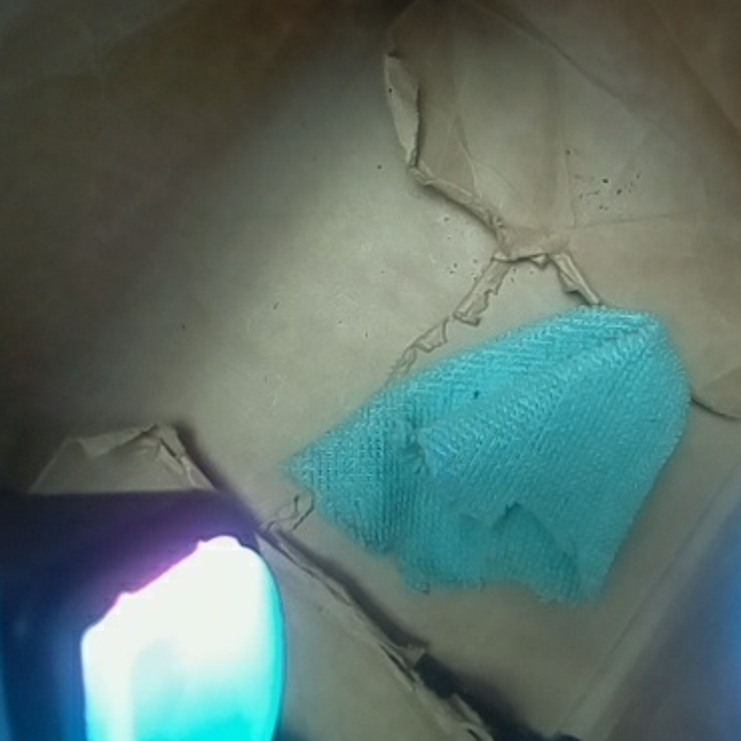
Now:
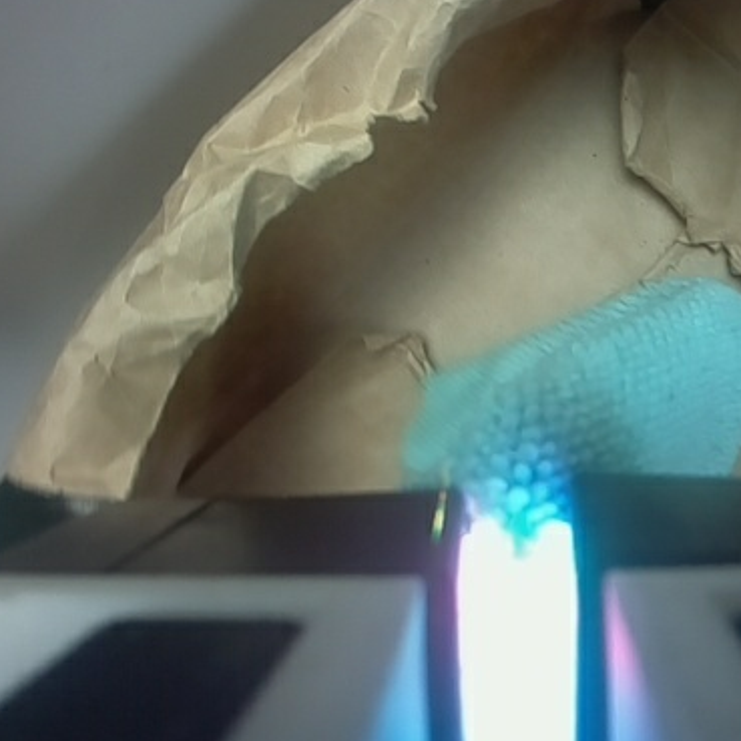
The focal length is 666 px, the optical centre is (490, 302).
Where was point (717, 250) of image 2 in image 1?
[544, 263]
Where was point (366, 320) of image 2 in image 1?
[112, 411]
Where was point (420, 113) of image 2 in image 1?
out of view
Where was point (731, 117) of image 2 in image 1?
[541, 99]
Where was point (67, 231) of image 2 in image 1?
out of view
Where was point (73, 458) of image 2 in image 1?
out of view
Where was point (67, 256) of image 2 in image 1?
out of view
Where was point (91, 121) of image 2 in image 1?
out of view
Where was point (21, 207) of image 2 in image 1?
out of view
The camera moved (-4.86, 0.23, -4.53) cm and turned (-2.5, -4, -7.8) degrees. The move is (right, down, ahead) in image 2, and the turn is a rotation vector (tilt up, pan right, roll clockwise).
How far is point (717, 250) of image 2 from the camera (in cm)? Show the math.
Same point in image 1: (544, 263)
Lens distortion: small
Corrected for the turn = (544, 263) rotated by (2.5, 4, 7.8) degrees = (598, 244)
Disparity in x = 598 − 717 = -119 px
Pixels from centre = 598 − 490 = 108 px
Depth = (focal length × move right − pixels from centre × move ahead) / disparity = (666 × (-4.86) − 108 × (-4.53)) / (-119) = (-3236.76 − (-489.24)) / (-119) = -2747.52 / (-119) = 23.1 cm
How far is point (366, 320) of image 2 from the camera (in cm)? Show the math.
Same point in image 1: (112, 411)
Lens distortion: too large to triangulate
Estimated depth ≈ 22.5 cm
